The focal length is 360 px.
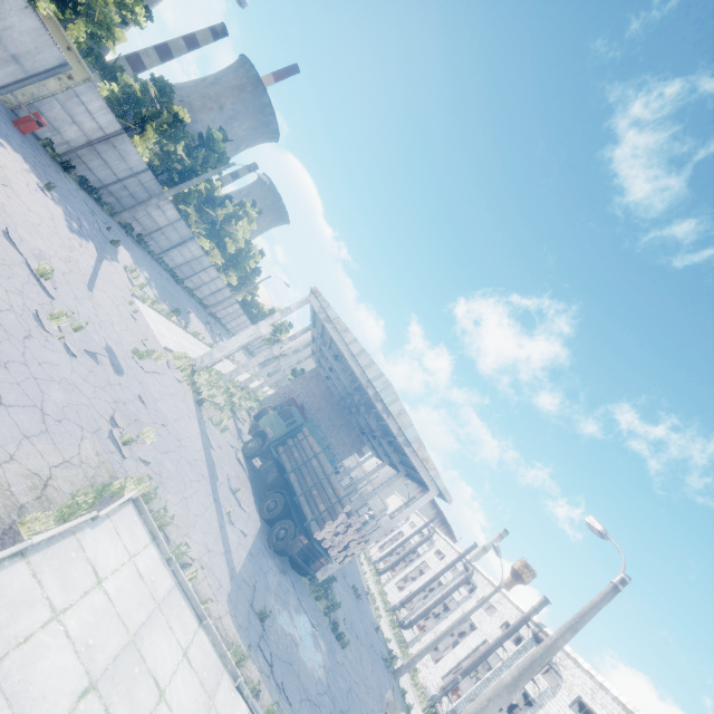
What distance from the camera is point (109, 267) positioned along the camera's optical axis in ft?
54.3

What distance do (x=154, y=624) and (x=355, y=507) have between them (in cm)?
2085

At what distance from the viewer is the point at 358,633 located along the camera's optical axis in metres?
20.4

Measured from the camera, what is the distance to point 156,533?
25.4 feet

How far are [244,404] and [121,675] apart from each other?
23633mm

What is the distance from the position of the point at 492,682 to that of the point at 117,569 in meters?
34.3

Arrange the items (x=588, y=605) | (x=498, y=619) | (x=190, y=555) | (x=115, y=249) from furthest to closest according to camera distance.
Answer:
(x=498, y=619)
(x=115, y=249)
(x=588, y=605)
(x=190, y=555)

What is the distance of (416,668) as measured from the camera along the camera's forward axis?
3148 cm

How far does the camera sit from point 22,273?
9039 millimetres

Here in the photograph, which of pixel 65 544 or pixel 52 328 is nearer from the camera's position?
pixel 65 544

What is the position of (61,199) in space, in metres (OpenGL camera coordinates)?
(-13.00, 6.95, -15.73)

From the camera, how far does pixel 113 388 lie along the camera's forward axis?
998cm

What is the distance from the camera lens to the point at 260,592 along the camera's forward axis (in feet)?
36.6

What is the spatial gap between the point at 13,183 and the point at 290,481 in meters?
14.9

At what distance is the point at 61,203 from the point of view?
15359mm

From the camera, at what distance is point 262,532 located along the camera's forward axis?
14898 millimetres

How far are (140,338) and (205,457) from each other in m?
5.65

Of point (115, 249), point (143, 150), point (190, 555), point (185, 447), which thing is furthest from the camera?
point (143, 150)

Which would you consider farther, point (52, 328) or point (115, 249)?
point (115, 249)

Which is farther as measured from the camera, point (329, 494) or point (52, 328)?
point (329, 494)

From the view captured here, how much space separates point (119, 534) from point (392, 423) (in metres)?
14.9

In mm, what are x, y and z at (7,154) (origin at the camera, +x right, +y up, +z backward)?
(-12491, 7232, -12750)

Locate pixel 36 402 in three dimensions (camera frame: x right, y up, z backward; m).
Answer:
(-6.11, -0.86, -6.80)
